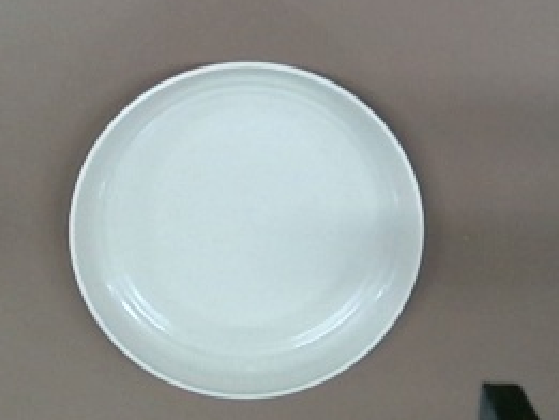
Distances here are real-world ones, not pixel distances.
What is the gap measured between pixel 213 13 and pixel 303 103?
0.234 ft

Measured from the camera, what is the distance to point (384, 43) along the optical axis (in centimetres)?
46.3

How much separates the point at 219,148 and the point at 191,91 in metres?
0.04

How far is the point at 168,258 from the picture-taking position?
493 mm

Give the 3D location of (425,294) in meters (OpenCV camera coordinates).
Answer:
(0.088, 0.050, 0.509)

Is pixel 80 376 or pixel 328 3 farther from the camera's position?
pixel 80 376

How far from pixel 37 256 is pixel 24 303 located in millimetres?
31

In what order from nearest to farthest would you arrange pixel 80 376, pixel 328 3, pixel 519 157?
pixel 328 3
pixel 519 157
pixel 80 376

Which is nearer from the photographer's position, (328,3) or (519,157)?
(328,3)

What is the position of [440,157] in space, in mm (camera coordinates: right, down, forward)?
(94, -31, 484)

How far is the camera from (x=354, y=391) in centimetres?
52.8

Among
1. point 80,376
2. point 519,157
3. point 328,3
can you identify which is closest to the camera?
point 328,3

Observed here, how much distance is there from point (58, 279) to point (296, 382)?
15.3 centimetres

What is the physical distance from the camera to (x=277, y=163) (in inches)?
18.81

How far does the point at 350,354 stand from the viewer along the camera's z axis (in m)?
0.50

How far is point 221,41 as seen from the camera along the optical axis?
18.15 inches

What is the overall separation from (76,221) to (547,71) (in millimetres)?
280

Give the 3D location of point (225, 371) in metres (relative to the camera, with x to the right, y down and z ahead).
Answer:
(-0.032, 0.094, 0.508)

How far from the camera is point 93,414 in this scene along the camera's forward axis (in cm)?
53.0

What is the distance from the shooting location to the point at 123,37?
459 millimetres

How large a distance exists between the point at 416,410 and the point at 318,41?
0.24m

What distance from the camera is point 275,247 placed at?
0.49 m
